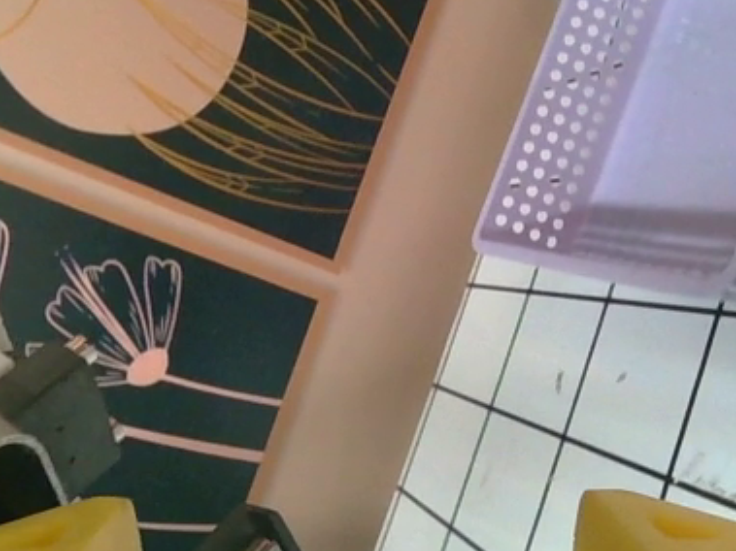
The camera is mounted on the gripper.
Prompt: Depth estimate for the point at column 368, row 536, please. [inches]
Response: Roughly 31.1 inches

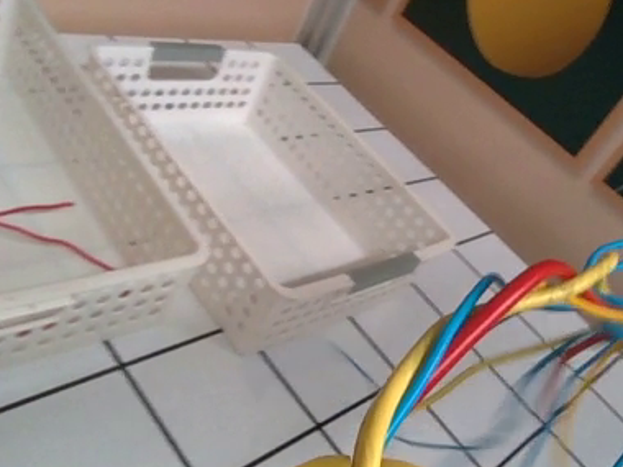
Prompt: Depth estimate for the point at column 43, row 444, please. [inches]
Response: Roughly 14.5 inches

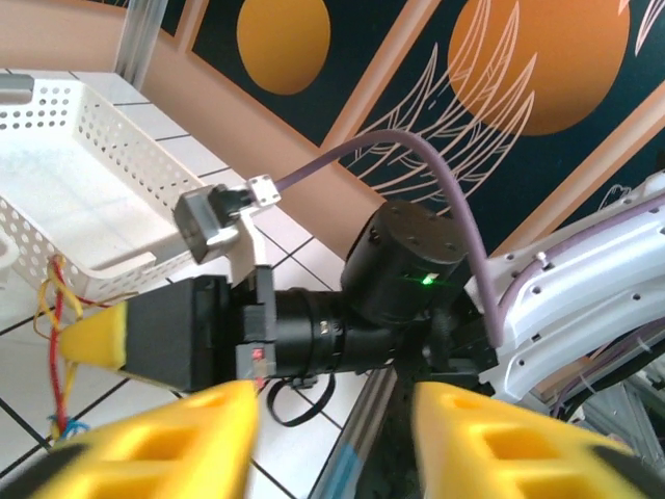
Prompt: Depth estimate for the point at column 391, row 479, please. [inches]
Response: Roughly 17.1 inches

